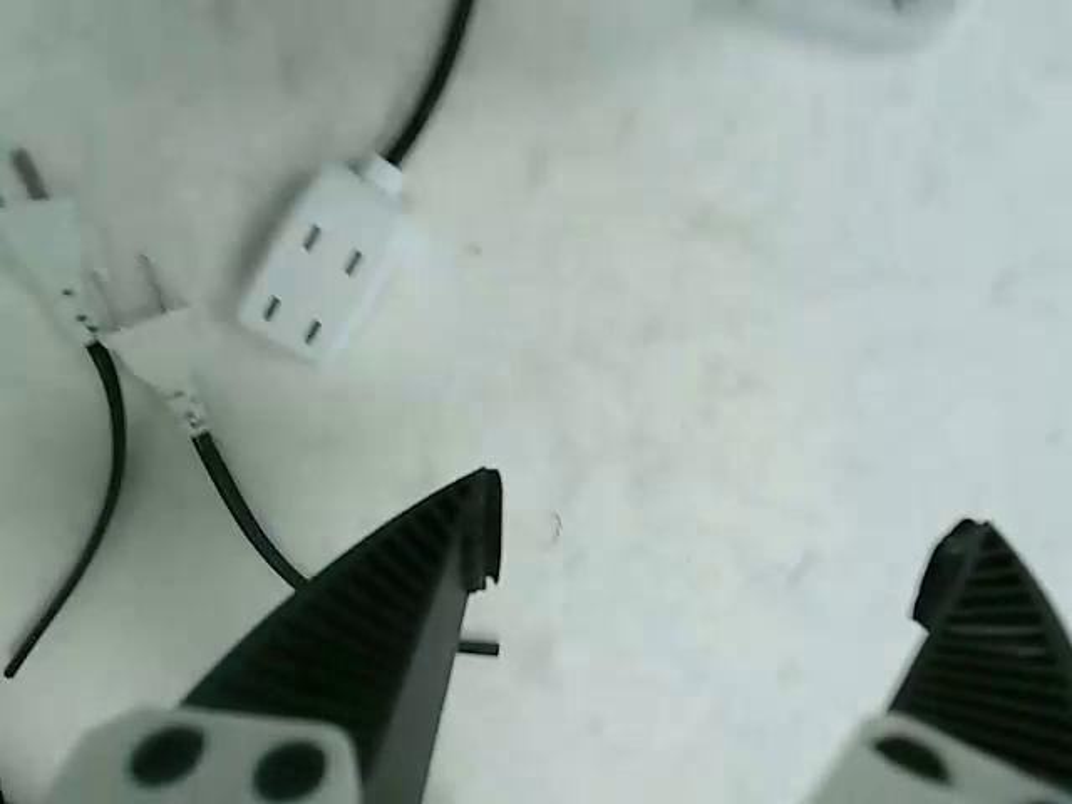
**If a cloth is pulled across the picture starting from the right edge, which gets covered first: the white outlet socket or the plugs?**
the white outlet socket

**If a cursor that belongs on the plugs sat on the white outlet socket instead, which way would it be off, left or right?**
right

